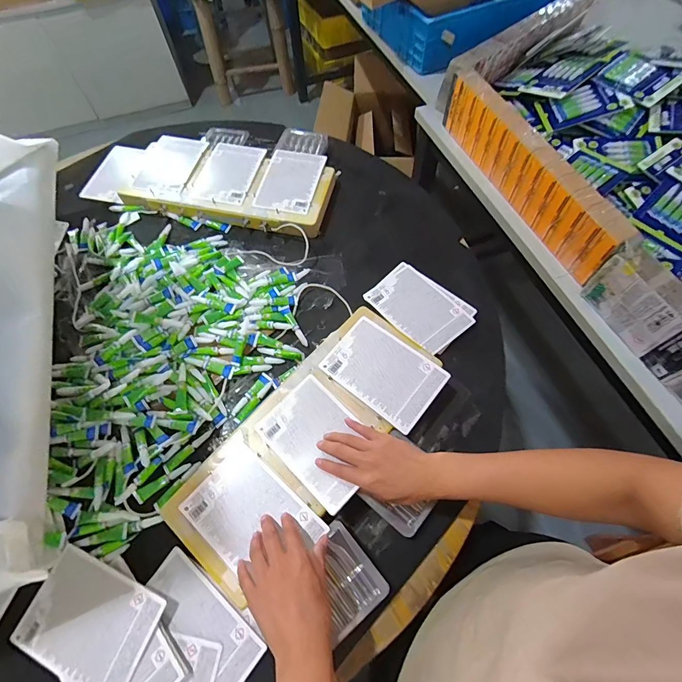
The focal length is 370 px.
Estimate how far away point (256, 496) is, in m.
0.488
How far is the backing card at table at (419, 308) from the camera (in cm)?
66.8
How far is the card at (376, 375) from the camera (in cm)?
57.7
